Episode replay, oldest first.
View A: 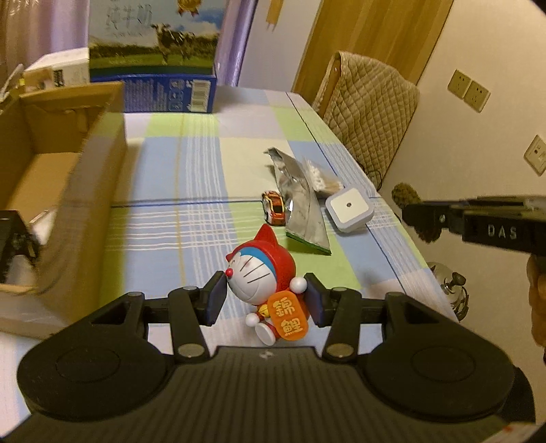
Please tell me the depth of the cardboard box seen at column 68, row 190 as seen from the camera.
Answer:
I'd estimate 16 centimeters.
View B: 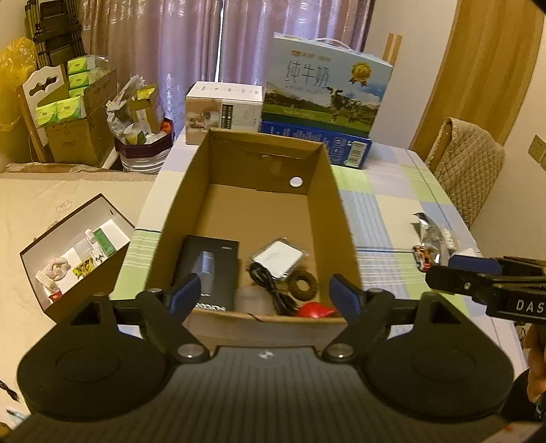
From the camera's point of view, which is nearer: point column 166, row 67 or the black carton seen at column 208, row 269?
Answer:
the black carton seen at column 208, row 269
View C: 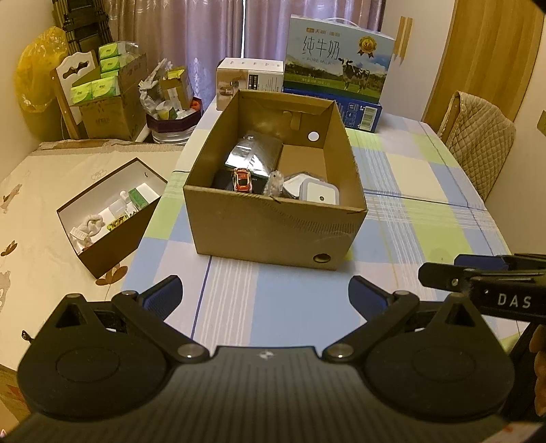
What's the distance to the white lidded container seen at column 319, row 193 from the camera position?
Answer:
Its depth is about 39 centimeters.
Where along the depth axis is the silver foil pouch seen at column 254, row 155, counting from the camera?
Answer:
It's 45 centimeters away.
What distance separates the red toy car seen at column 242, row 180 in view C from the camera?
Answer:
It's 39 centimeters away.
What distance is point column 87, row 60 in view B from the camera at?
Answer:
Close to 86 centimeters.
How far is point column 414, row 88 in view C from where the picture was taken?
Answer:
Looks like 86 centimeters.
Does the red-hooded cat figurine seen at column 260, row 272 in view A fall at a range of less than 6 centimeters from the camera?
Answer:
No.
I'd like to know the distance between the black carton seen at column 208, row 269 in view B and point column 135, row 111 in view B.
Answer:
Looks like 96 centimeters.
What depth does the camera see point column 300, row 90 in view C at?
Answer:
62 centimeters.
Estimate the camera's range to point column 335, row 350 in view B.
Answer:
About 6 centimeters.
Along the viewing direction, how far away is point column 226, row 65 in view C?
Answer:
Roughly 61 centimeters.
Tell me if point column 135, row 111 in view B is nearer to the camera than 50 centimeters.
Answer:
No.
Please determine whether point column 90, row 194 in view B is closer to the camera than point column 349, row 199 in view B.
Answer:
No.
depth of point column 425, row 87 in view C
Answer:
About 76 centimeters from the camera.
